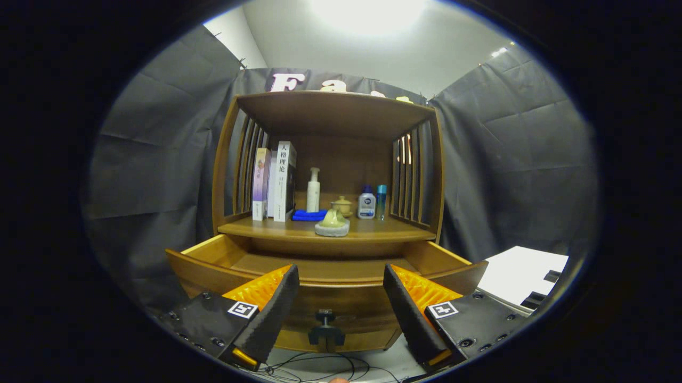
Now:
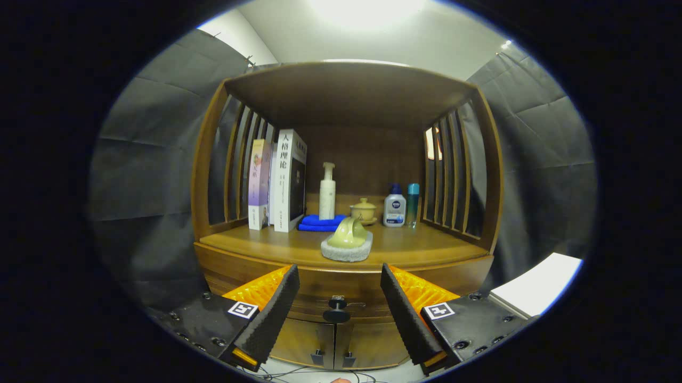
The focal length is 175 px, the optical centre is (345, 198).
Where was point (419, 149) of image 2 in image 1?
[388, 157]
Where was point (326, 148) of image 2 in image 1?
[312, 154]
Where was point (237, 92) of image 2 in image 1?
[245, 107]
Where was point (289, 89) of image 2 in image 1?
[288, 108]
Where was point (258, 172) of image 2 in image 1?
[261, 174]
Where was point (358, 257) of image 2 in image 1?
[341, 233]
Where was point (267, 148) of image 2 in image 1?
[268, 155]
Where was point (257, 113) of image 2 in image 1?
[257, 123]
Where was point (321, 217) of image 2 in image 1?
[308, 210]
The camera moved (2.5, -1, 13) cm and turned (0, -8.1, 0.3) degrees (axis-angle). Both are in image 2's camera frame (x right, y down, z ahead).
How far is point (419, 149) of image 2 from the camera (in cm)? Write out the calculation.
In image 1: (388, 157)
Lens distortion: too large to triangulate
Depth by eye ~ 56.3 cm
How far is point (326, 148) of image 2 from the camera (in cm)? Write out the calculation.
In image 1: (312, 154)
Lens distortion: too large to triangulate
Depth by eye ~ 57.0 cm
